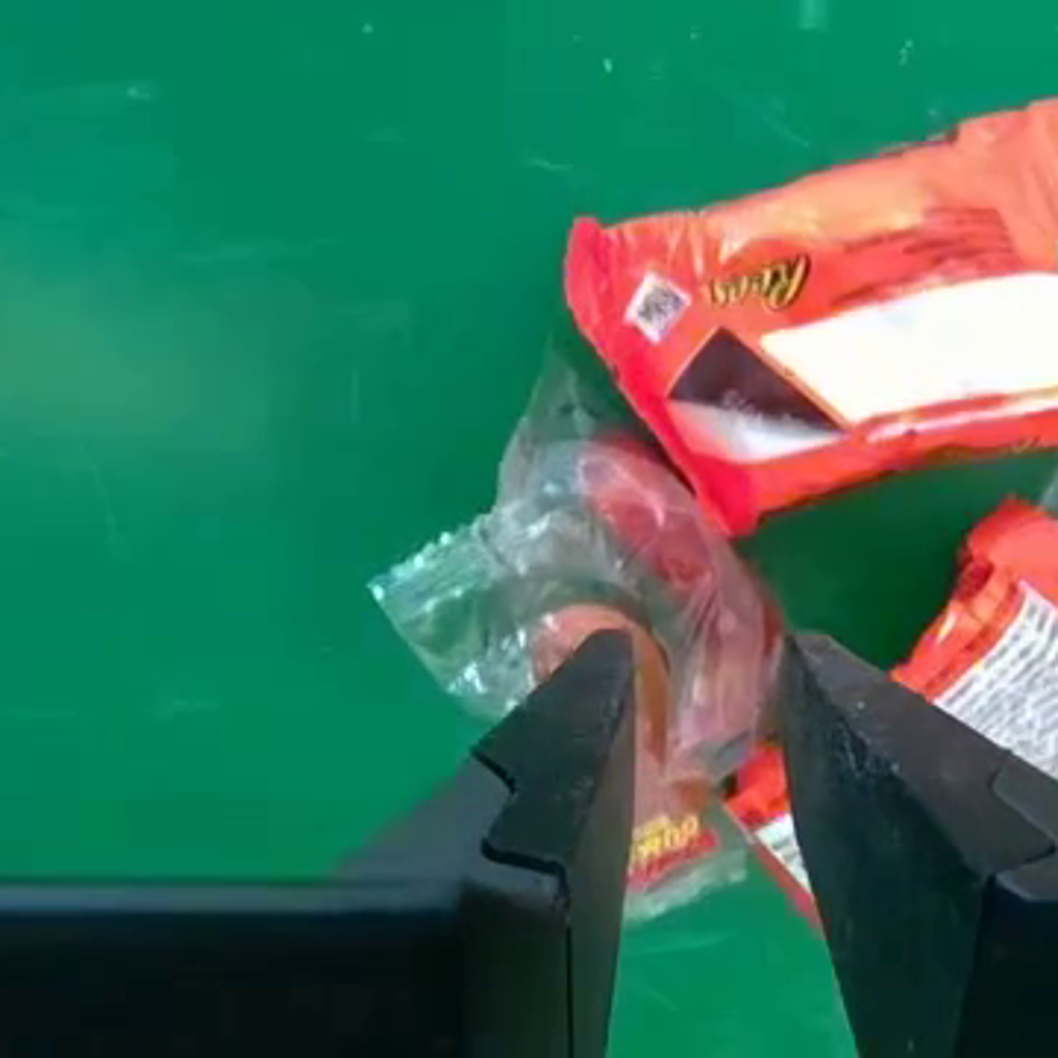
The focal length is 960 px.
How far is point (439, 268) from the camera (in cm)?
15.6
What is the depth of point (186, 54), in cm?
15.1
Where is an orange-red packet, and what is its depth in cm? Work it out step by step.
Pixel: (856, 324)
Opposite edges: (822, 170), (900, 469)
Size in pixels = √((900 - 822)² + (469 - 170)²) = 309 px
Actual size ≈ 4.6 cm
Distance from the camera = focal length · actual size / size in pixels = 960 · 4.6 / 309 = 14.3 cm
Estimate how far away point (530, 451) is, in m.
0.149
